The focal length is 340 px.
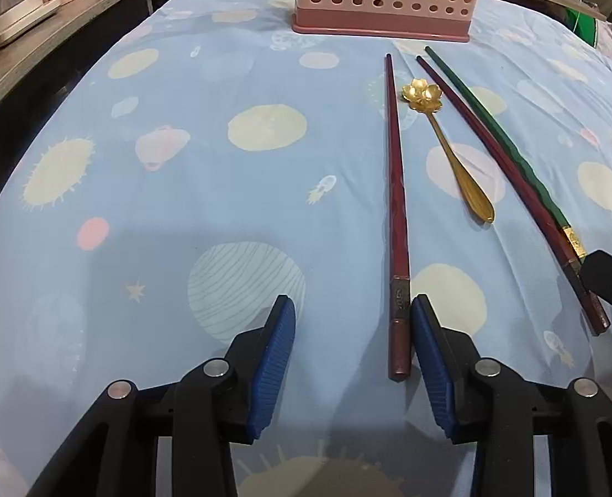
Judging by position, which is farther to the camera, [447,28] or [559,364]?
[447,28]

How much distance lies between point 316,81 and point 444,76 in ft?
0.33

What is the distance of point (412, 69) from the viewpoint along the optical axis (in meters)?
0.22

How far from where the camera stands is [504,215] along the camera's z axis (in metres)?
0.15

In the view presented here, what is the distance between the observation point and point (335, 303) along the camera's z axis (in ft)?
0.42

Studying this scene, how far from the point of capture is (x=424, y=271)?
5.28 inches

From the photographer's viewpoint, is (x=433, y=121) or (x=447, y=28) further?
(x=447, y=28)

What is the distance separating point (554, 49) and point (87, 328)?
51.8cm

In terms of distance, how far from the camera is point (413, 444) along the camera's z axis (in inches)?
3.83

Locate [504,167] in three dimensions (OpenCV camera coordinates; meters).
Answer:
(0.111, -0.044, 0.164)

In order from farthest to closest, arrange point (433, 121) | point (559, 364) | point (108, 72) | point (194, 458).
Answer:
point (108, 72)
point (433, 121)
point (559, 364)
point (194, 458)

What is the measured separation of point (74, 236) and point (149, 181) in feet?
0.17

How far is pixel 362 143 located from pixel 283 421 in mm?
142

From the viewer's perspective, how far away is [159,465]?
9.5cm

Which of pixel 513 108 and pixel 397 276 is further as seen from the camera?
pixel 513 108

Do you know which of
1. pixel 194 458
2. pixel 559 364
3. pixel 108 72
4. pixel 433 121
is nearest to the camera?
pixel 194 458

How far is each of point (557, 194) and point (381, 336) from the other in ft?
0.44

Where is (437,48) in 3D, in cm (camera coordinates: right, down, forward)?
(11.4, -17.8, 24.9)

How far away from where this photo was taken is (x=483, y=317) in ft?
0.40

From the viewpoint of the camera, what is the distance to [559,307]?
11.8cm

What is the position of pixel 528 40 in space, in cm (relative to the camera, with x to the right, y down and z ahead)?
(26.7, -25.3, 29.1)

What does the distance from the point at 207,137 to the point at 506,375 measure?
0.18 metres

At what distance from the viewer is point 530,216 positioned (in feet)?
0.48
